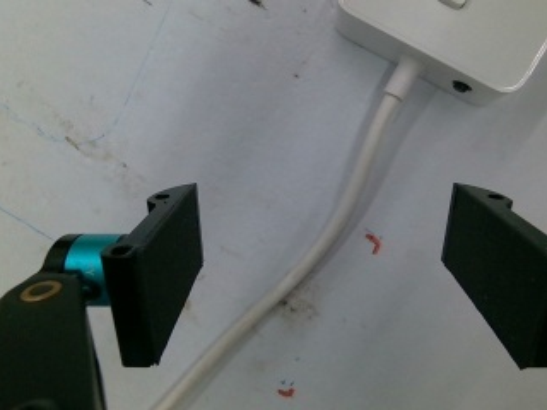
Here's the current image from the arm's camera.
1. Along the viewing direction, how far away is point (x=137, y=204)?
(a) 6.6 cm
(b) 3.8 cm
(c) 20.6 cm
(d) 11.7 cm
c
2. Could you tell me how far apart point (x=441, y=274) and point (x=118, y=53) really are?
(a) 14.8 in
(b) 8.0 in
b
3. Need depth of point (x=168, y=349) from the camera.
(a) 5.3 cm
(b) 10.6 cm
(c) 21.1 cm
c
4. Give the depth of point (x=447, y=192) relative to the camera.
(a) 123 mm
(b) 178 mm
b
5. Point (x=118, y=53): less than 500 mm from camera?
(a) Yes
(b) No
a
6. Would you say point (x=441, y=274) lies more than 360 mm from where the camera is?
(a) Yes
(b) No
b
